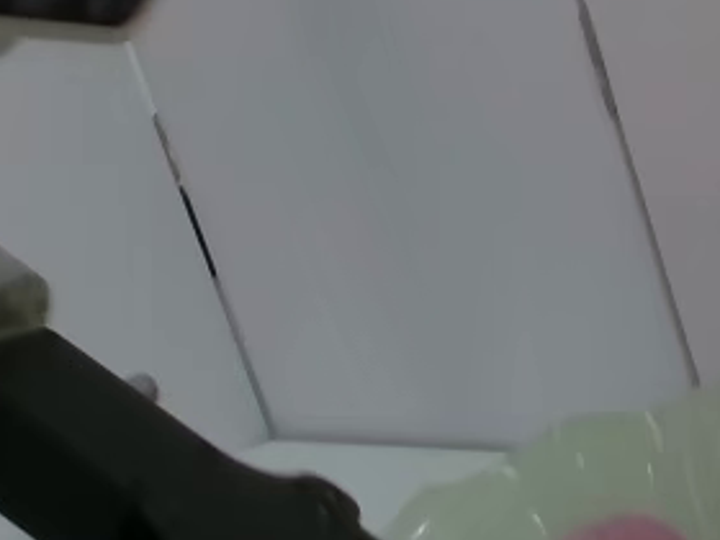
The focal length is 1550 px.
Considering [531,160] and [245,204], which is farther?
[245,204]

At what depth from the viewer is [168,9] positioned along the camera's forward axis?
94.4cm

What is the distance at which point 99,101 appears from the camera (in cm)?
98.8

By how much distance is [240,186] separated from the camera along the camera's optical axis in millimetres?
961

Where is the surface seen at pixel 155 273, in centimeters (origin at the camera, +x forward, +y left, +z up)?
(101.4, 13.4, -0.2)

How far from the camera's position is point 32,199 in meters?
0.968

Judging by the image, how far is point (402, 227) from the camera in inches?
33.39

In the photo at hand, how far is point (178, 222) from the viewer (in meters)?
1.021

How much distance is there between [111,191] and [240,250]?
91 mm

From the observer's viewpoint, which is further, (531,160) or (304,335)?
(304,335)

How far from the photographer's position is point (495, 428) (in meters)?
0.856

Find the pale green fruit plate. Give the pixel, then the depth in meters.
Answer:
[685, 487], 0.624 meters

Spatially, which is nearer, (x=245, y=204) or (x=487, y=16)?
(x=487, y=16)

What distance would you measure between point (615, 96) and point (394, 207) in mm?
187

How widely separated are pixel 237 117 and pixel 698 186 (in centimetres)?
34.3

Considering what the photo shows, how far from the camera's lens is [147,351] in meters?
1.014

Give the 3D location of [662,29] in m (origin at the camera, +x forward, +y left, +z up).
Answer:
(0.655, -0.123, 0.098)

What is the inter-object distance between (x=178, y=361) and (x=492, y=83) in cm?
36.4
